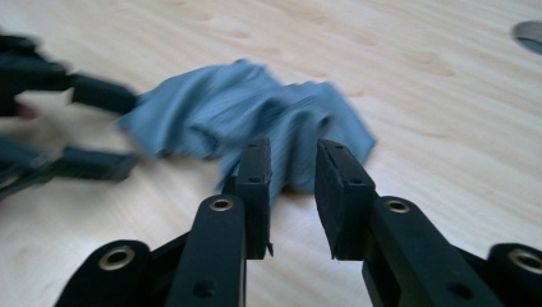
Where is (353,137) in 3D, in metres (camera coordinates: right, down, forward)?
(0.053, -0.010, 0.179)

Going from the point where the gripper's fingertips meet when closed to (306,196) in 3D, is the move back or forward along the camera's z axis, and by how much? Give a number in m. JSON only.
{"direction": "forward", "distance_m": 0.058}

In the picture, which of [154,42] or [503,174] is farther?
[154,42]

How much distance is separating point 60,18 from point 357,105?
0.31 meters

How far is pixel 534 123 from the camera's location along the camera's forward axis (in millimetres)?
192

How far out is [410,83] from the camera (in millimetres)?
215

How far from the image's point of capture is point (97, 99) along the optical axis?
190 mm

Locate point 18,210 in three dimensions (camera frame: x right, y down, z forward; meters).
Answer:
(-0.158, 0.036, 0.173)

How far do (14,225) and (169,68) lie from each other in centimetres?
15.2

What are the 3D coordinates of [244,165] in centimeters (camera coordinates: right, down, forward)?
(-0.8, 0.4, 8.2)

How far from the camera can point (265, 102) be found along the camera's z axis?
0.476ft

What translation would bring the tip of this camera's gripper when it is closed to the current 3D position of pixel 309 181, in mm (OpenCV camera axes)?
(14, 10, 52)

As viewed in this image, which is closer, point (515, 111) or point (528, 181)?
point (528, 181)

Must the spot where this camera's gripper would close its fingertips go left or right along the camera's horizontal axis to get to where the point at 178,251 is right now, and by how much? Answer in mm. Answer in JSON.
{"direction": "left", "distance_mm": 30}

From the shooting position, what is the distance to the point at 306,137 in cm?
14.2

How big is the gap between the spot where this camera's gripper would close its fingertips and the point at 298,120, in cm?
3.4

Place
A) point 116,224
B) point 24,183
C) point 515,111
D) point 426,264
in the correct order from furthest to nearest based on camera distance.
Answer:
point 515,111, point 116,224, point 24,183, point 426,264

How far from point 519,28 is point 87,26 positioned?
0.40 metres

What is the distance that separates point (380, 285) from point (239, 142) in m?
0.10

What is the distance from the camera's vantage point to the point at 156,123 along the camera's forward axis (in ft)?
0.57

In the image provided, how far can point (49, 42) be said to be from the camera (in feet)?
0.86

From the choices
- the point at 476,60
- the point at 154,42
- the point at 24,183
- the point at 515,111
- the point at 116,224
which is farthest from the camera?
the point at 154,42

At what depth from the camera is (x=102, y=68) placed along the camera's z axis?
0.785ft

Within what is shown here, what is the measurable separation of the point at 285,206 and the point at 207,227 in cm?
10.8

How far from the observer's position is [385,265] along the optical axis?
6.7 cm

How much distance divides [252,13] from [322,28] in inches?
2.83

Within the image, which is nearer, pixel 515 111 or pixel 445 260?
pixel 445 260
